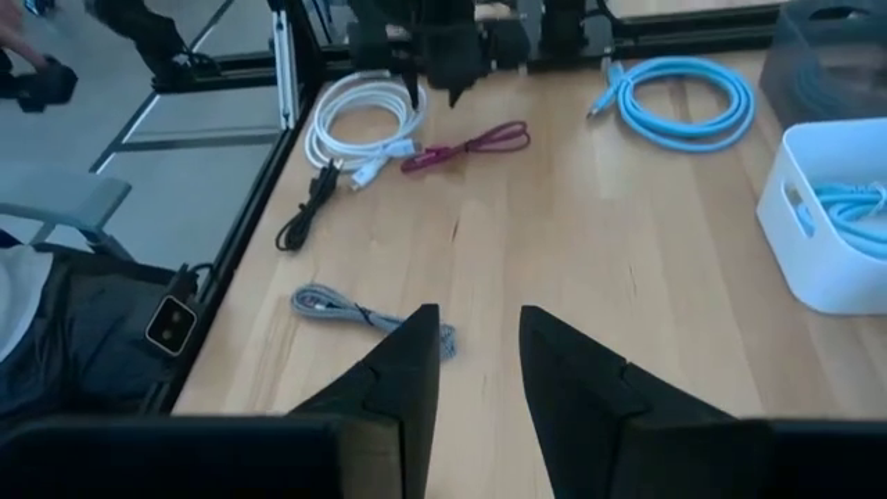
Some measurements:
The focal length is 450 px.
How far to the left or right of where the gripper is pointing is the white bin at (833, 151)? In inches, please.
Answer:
12.5 in right
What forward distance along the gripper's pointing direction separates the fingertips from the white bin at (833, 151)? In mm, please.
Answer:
284 mm
